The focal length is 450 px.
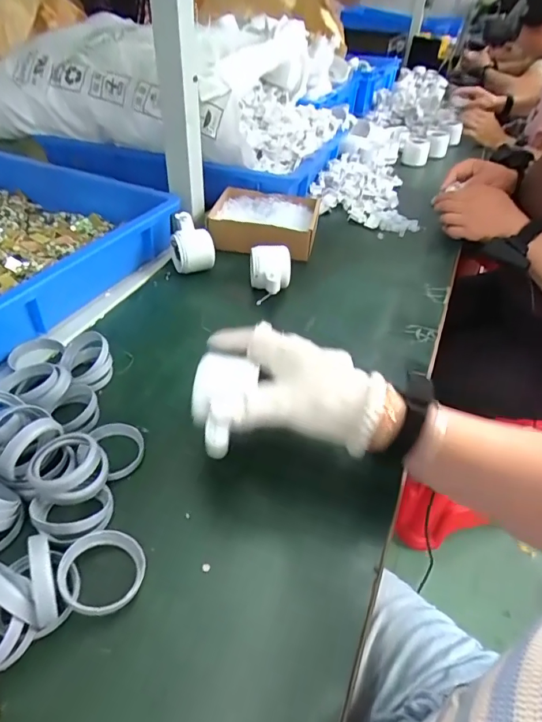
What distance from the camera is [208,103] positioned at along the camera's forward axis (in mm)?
767

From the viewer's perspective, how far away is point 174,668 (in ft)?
0.968

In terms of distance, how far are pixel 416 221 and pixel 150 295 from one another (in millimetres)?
504

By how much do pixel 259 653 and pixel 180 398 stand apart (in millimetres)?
275

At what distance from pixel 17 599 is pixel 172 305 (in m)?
0.418

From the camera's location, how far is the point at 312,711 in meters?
0.280

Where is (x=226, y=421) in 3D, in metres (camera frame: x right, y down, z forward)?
(-0.035, 0.047, 0.350)

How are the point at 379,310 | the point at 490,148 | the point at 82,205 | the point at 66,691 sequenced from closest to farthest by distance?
the point at 66,691 → the point at 379,310 → the point at 82,205 → the point at 490,148

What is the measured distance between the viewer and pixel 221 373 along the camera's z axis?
383mm

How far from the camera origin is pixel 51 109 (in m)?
0.886

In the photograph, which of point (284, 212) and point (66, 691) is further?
point (284, 212)

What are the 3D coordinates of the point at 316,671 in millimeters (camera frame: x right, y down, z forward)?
(30, 203, 295)

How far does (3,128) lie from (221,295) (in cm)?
70.3

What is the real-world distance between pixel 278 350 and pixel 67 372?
0.818ft

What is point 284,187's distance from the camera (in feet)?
2.649

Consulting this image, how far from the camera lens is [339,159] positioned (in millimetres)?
996

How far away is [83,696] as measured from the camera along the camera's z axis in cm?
28.4

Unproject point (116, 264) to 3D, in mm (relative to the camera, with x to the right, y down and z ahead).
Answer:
(-229, -143, 670)

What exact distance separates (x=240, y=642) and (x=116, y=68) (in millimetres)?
938

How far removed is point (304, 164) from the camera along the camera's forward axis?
83.2cm

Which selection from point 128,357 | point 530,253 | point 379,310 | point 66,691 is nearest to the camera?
point 66,691

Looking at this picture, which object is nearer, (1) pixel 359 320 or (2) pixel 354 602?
(2) pixel 354 602

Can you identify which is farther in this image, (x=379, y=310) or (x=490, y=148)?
(x=490, y=148)
